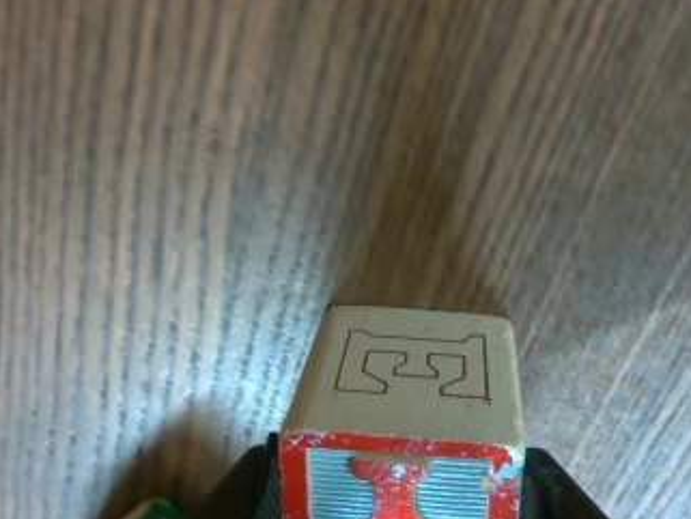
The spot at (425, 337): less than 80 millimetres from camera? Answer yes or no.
no
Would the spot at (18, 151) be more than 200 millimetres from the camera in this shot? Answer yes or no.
no
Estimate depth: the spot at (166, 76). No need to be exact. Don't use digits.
one hundred millimetres
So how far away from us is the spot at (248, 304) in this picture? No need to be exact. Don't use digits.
one hundred sixteen millimetres
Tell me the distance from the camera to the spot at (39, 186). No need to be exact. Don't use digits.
one hundred twelve millimetres
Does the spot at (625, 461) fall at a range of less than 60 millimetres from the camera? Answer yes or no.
no
